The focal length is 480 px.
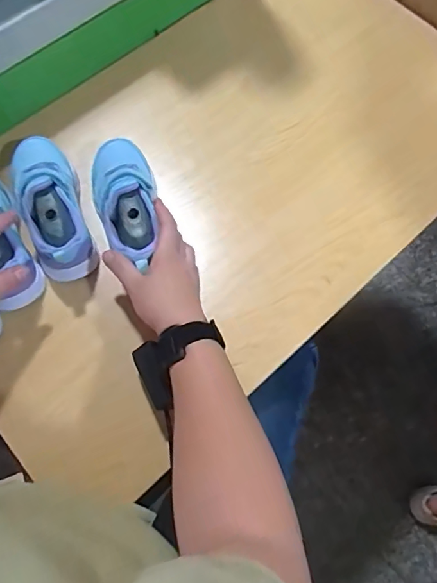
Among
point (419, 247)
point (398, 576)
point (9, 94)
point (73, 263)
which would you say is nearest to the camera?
point (73, 263)

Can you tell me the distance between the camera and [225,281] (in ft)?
1.864

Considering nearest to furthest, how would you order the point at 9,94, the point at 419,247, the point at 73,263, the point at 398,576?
1. the point at 73,263
2. the point at 9,94
3. the point at 398,576
4. the point at 419,247

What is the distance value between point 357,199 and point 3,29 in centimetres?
46.4

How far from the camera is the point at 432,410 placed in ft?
4.074

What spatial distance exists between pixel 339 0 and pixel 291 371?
57.2 centimetres

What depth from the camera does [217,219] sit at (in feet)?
1.951

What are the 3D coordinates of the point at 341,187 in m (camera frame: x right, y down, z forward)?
(0.160, -0.135, 0.613)

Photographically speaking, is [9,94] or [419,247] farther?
[419,247]

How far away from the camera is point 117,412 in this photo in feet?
1.678

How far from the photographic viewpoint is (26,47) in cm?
56.2

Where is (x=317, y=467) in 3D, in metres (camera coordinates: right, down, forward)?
(0.250, 0.442, 1.209)

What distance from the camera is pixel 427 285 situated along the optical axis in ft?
4.544

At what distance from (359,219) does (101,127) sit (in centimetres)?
36.1

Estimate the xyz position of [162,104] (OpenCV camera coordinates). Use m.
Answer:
(-0.077, -0.255, 0.641)

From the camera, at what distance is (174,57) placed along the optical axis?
26.33 inches

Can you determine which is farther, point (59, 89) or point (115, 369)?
point (59, 89)

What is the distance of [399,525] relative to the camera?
45.82 inches

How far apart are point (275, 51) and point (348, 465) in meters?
0.979

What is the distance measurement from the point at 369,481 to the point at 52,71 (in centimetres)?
112.4

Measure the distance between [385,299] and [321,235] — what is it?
854 mm

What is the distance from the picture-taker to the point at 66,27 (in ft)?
1.903
